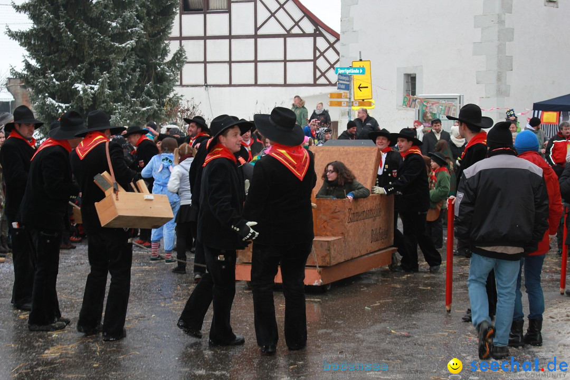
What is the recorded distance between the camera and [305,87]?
3219 centimetres

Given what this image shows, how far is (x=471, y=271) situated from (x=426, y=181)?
3706 millimetres

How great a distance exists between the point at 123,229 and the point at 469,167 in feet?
9.98

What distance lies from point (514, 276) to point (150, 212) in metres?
3.08

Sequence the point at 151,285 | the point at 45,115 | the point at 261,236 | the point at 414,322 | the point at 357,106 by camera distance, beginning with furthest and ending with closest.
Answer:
the point at 45,115 → the point at 357,106 → the point at 151,285 → the point at 414,322 → the point at 261,236

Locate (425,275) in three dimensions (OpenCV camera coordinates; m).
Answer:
(1.84, 1.12, 9.42)

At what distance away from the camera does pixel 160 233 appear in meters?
10.7

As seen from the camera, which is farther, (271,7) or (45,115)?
(271,7)

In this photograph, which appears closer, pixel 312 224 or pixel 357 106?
pixel 312 224

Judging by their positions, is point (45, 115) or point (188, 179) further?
point (45, 115)

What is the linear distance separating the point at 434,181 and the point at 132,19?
45.7ft

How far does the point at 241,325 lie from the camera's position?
6.96 m

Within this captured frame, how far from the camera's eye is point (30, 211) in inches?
265

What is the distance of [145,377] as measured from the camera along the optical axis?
5469 millimetres

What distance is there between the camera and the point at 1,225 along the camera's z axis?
1133 cm

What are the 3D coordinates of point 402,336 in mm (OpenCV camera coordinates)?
(1062, 1324, 6504)

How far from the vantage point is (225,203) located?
19.1 feet

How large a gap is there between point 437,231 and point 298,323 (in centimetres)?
573

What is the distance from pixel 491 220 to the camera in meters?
5.75

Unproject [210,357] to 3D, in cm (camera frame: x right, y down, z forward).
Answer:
(-61, 138, 596)

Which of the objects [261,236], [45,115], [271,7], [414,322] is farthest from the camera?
[271,7]

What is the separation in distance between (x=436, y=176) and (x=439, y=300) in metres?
3.76

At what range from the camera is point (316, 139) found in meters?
18.9
